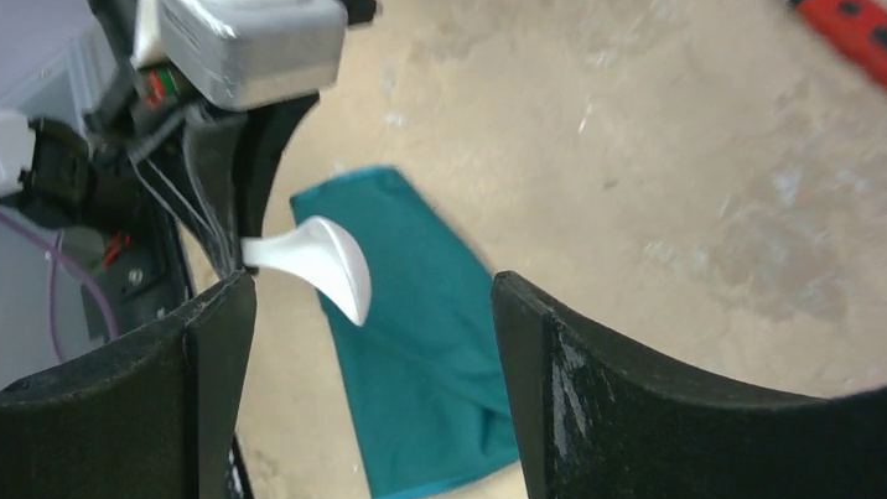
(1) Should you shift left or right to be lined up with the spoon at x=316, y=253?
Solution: Left.
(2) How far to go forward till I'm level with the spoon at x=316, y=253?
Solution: 4.2 centimeters.
